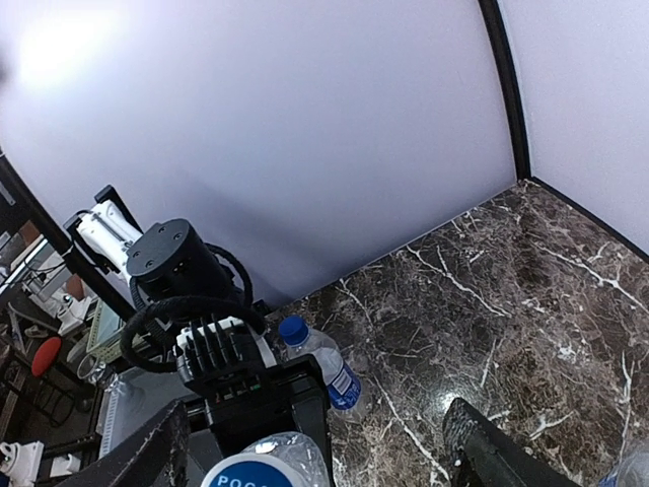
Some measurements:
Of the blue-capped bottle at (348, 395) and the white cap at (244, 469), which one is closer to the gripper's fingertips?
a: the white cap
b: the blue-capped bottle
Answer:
a: the white cap
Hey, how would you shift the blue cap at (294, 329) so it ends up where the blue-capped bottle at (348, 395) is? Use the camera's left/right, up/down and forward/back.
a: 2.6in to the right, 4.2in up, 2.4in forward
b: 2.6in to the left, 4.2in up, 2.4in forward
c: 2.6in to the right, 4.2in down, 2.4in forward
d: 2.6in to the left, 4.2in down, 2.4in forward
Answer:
c: 2.6in to the right, 4.2in down, 2.4in forward
